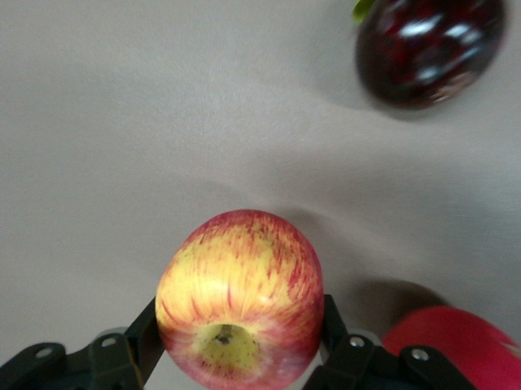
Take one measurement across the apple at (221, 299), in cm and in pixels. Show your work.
Real size ~ 6.7 cm
Endpoints: (155, 299), (323, 299)
Size in pixels = 323 - 155 = 168 px
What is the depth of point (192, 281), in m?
0.116
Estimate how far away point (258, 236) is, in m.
0.126
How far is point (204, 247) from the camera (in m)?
0.123
